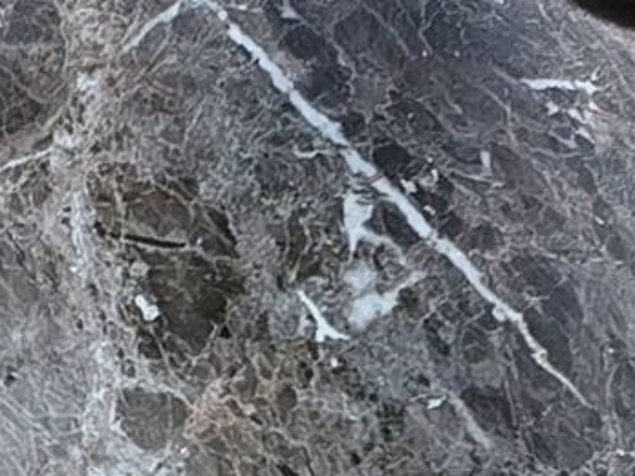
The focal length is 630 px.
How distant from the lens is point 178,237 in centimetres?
17.1

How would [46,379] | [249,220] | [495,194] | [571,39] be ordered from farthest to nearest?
[571,39], [495,194], [249,220], [46,379]

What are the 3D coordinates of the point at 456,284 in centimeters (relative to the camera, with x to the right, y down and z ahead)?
(4.0, 1.3, 17.9)

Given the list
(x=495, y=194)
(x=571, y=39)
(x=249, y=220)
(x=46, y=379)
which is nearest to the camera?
(x=46, y=379)

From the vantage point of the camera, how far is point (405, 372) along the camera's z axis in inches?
6.36

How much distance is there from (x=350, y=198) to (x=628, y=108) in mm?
144

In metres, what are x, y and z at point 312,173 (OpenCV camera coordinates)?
(-0.002, -0.020, 0.191)

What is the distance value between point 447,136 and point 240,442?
0.408 feet

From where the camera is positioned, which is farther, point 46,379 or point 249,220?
point 249,220

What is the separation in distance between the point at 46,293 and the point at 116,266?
20 millimetres

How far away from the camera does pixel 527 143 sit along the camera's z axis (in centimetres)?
21.8

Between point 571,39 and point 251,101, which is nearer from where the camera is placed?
point 251,101

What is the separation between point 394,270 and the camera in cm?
17.8

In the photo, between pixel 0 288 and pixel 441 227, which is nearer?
pixel 0 288

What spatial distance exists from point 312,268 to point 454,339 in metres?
0.044

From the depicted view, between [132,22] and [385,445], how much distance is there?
0.168 metres

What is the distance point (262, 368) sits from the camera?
15.5 cm

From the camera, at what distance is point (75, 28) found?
0.208m

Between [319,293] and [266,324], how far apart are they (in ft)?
0.058

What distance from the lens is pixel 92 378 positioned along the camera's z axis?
145 millimetres

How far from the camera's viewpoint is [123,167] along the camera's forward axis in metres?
0.180

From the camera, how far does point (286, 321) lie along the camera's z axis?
0.163 meters

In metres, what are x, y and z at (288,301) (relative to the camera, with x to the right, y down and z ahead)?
(-0.008, 0.017, 0.167)
